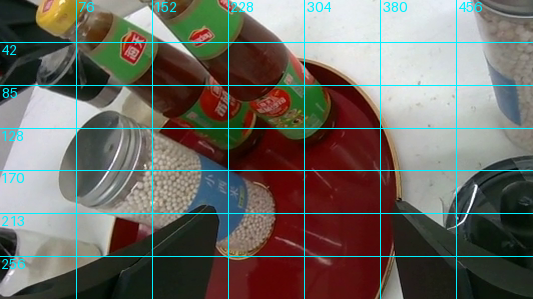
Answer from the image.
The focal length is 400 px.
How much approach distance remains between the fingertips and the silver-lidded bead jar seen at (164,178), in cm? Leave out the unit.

6.3

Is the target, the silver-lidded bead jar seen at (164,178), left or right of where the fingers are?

left

